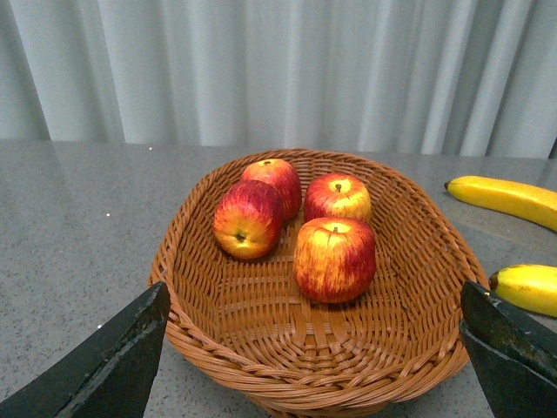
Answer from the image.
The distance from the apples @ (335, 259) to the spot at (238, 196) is 0.111 m.
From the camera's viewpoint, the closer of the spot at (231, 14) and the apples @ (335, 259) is the apples @ (335, 259).
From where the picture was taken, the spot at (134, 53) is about 0.601 m away.
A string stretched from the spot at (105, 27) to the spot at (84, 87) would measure 0.135 m.
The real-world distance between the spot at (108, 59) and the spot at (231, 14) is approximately 0.230 m.
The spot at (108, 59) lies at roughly 0.604 m from the camera.
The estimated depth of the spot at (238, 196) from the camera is 0.316 m.
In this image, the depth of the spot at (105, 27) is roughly 0.565 m.
